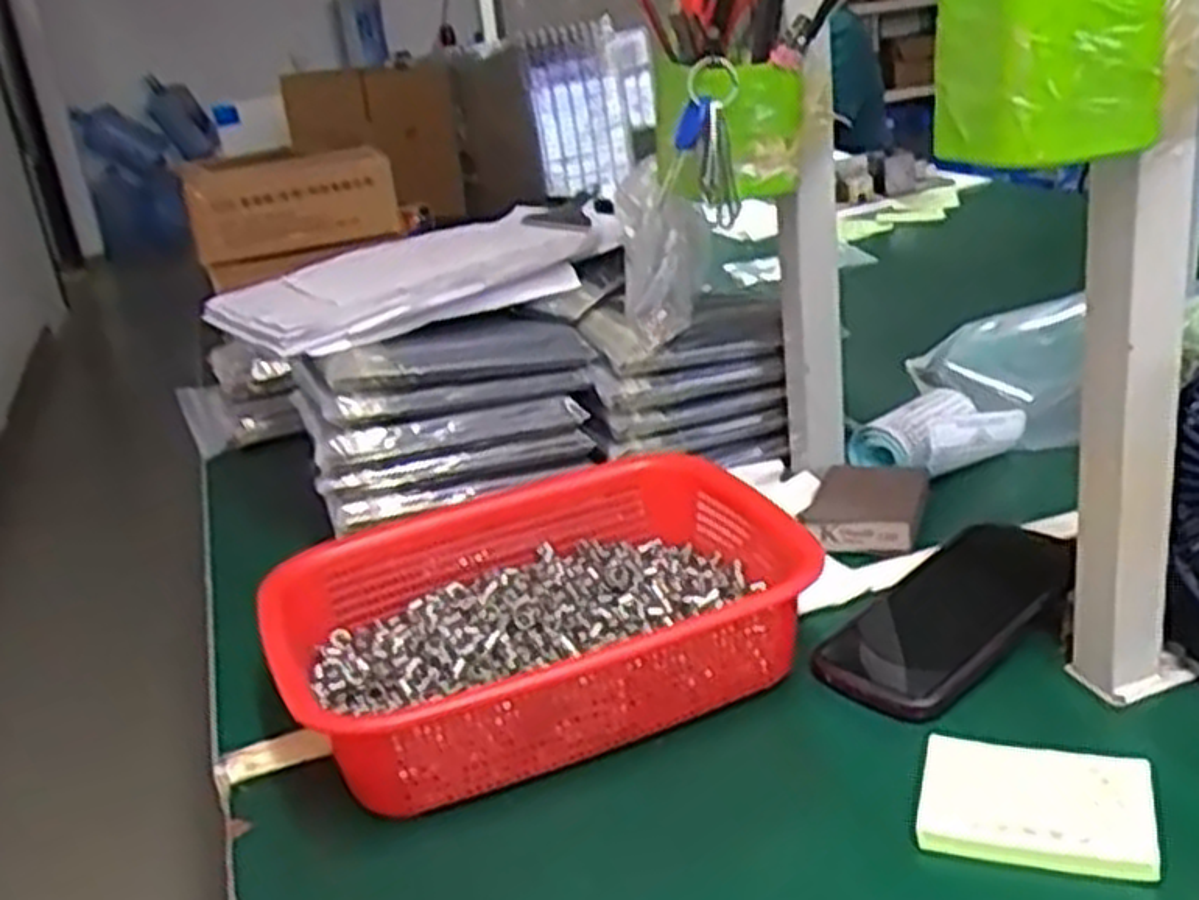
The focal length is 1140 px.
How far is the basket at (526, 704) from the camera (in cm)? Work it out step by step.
Edge pixels: (284, 705), (817, 541)
Physical size ≈ 31.4 cm
Size in pixels = √((817 - 284)² + (705 - 541)²) = 558 px
Depth = focal length × physical size / size in pixels = 1140 × 31.4 / 558 = 64.2 cm
